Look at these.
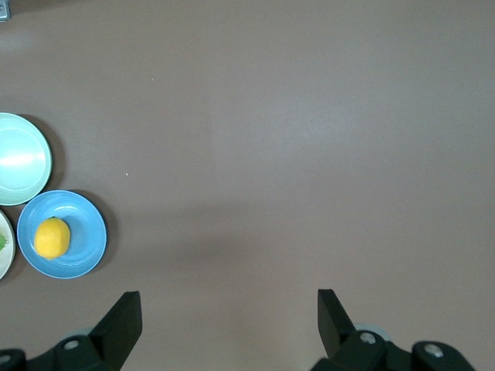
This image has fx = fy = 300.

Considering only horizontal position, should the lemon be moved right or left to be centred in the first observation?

Right.

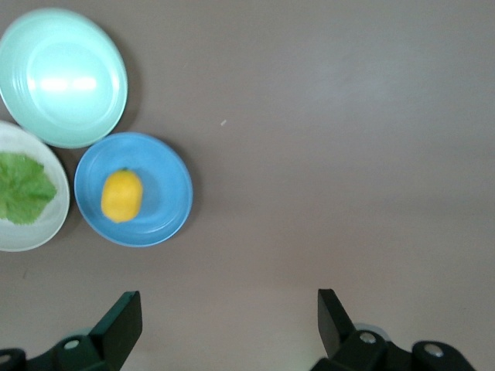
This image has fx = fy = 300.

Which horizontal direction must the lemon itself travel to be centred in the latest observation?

Right.

